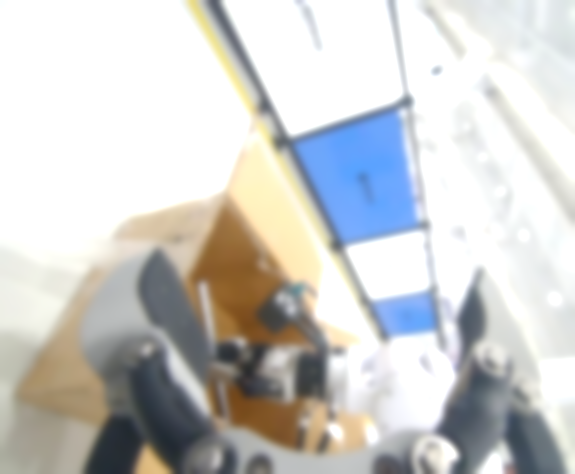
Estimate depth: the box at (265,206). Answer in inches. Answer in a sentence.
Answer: The range from the camera to the box at (265,206) is 18.1 inches.
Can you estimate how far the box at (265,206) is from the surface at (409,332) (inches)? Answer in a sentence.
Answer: The vector from the surface at (409,332) to the box at (265,206) has a length of 208.4 inches.
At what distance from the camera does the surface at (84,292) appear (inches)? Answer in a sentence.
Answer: The depth of the surface at (84,292) is 14.2 inches.
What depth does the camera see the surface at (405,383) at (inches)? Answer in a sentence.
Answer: The range from the camera to the surface at (405,383) is 12.2 inches.
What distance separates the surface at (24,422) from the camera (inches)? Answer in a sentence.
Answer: The range from the camera to the surface at (24,422) is 11.1 inches.
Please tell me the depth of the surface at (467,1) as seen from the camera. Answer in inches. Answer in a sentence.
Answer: The depth at the surface at (467,1) is 258.7 inches.
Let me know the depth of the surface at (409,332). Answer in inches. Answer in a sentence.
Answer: Looking through the camera, the surface at (409,332) is about 196.6 inches away.
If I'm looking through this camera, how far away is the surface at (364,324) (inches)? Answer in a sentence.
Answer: Measured from the camera, the surface at (364,324) is 174.5 inches away.
